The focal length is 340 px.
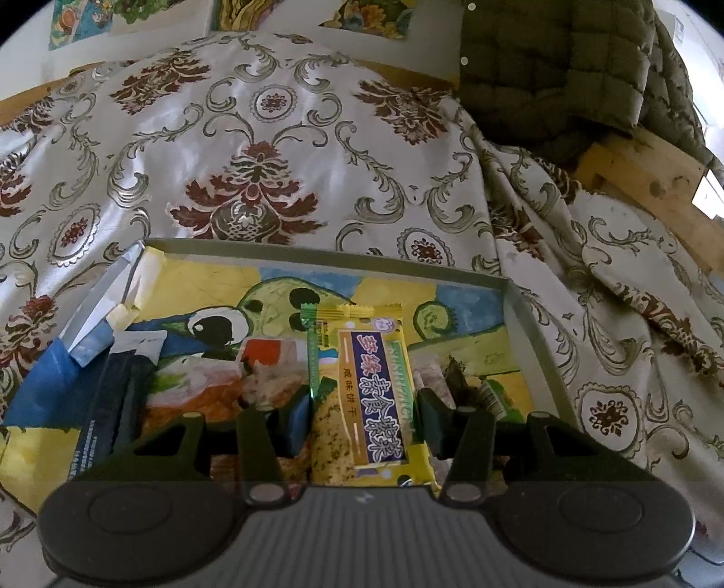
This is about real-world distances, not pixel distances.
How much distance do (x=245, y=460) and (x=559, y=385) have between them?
0.708 feet

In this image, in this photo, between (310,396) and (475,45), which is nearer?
(310,396)

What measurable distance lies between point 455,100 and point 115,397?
746mm

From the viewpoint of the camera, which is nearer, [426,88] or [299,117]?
[299,117]

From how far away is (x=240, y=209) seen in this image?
0.330m

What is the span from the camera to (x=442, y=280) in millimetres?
295

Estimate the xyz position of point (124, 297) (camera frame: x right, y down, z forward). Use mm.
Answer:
(-199, -14, 224)

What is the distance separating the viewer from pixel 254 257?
0.279 meters

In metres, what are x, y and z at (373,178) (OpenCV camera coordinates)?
(0.008, -0.167, 0.392)

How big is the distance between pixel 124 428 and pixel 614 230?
20.26 inches

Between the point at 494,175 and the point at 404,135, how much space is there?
0.147 metres

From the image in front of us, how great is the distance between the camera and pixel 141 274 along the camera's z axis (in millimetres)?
240

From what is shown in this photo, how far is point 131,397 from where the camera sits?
15.7 centimetres

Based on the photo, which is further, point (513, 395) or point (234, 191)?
point (234, 191)

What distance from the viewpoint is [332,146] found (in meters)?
0.388

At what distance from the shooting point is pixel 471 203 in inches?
15.45

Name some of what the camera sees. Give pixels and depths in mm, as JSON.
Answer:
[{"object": "yellow cracker packet", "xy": [369, 394], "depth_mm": 142}, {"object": "quilted olive jacket", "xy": [557, 64], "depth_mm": 404}, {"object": "dark blue packet", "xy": [113, 398], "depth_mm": 150}, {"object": "shallow grey-rimmed tray", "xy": [317, 256], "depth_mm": 283}]

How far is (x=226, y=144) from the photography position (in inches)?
13.46
